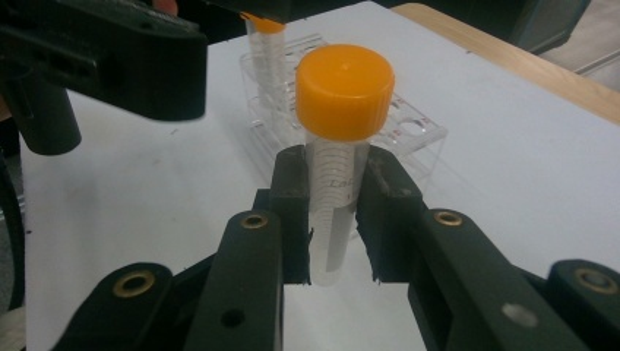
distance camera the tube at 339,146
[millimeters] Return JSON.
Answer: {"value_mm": 67}
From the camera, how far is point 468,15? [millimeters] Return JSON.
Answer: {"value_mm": 1264}
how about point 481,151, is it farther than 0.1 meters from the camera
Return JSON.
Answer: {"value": true}
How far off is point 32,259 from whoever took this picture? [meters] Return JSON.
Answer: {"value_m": 0.221}
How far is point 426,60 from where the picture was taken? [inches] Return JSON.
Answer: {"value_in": 15.2}
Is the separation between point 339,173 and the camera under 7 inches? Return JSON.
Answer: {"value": true}
